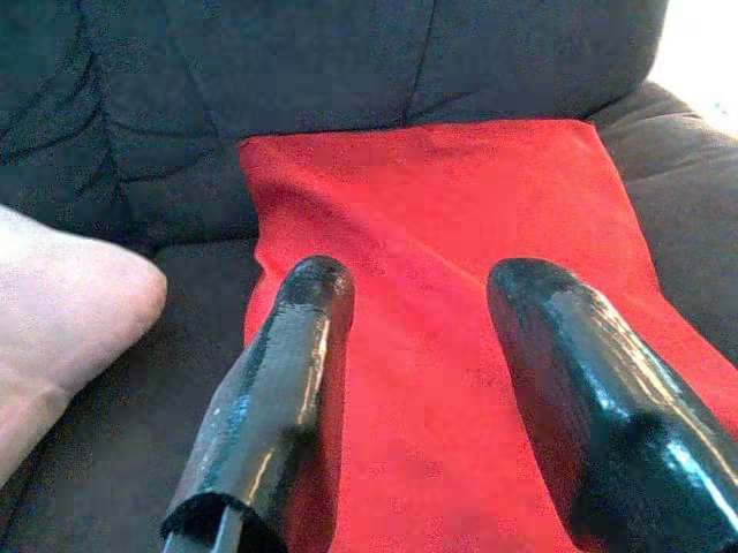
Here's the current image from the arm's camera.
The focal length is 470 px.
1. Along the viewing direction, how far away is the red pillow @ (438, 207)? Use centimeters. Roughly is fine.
39
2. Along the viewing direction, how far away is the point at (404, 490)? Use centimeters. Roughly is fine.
24
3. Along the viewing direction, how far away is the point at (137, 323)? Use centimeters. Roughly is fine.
38
